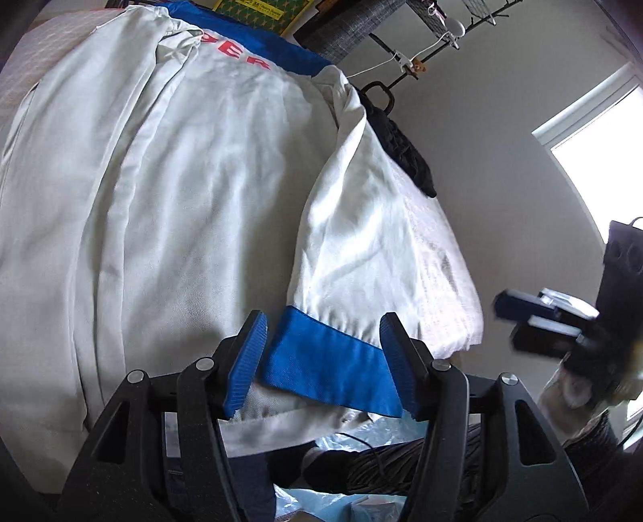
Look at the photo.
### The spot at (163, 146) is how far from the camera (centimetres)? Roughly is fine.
Its depth is about 15 cm.

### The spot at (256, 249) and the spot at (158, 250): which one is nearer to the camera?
Pretty sure it's the spot at (158, 250).

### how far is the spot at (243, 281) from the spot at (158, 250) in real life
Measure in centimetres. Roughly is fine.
roughly 6 cm

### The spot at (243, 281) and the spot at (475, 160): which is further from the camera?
I think the spot at (475, 160).

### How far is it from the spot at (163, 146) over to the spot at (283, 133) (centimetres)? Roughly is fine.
Looks like 15 cm.

